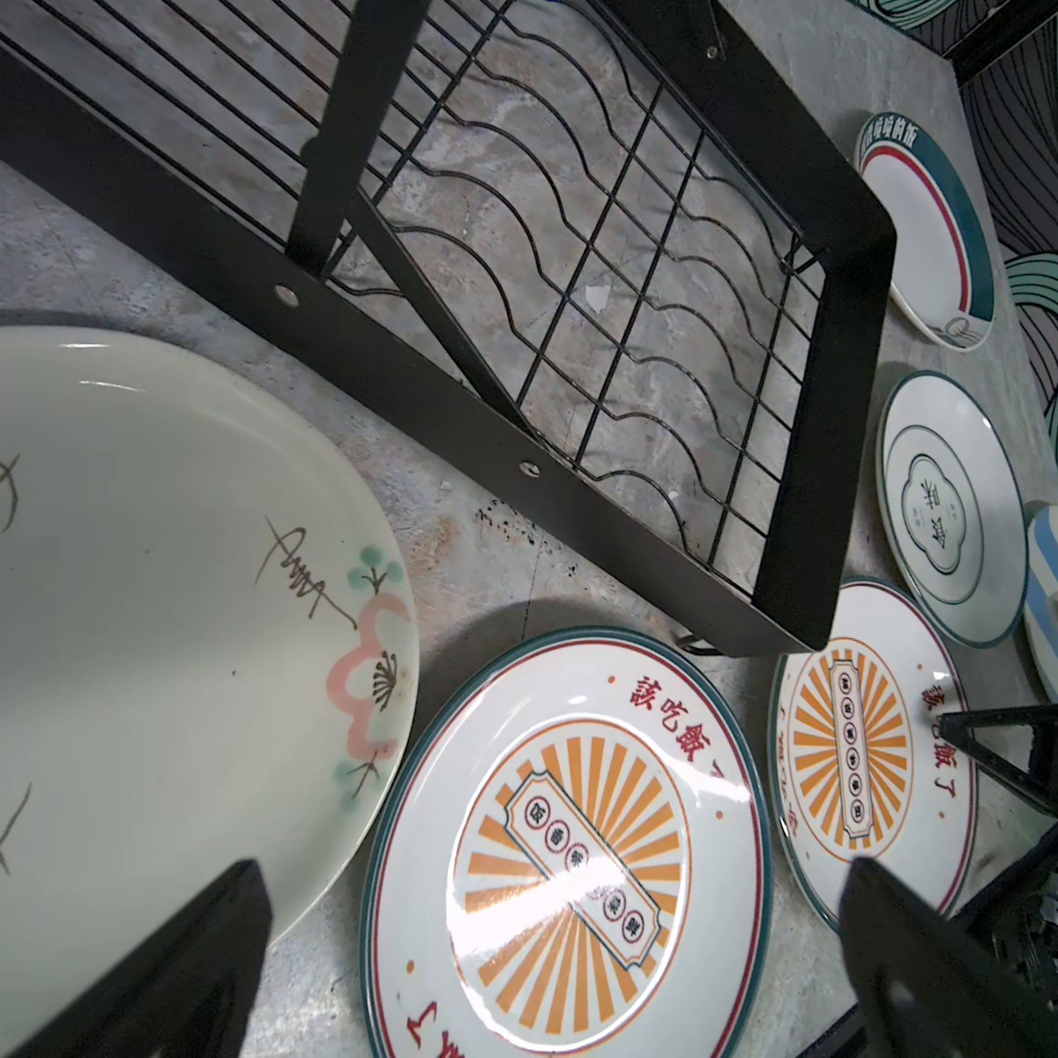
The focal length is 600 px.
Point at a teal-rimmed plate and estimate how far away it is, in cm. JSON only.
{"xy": [945, 277], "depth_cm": 53.7}
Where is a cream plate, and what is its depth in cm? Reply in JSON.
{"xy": [575, 806], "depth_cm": 26.8}
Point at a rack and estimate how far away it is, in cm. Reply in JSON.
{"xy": [533, 211], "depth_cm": 30.8}
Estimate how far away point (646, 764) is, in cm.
29.1
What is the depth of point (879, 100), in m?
0.55
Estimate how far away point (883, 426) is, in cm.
42.7
